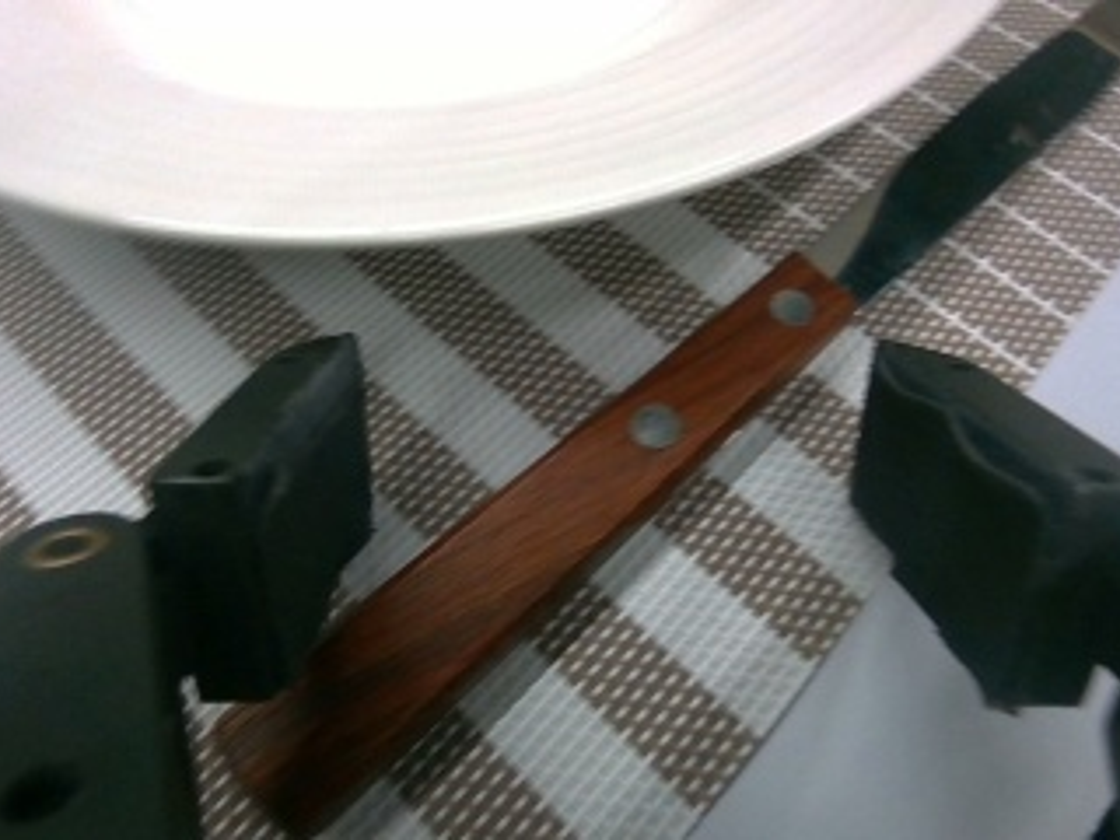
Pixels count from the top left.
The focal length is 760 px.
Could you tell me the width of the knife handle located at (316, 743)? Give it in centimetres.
About 1.4 cm.
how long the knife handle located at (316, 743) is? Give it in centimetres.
About 9.4 cm.
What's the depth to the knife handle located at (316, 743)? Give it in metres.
About 0.081 m.
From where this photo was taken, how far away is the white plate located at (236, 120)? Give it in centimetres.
About 10.2 cm.
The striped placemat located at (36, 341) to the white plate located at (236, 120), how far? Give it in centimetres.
About 5.0 cm.
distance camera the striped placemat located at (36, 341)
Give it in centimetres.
About 11.8 cm.
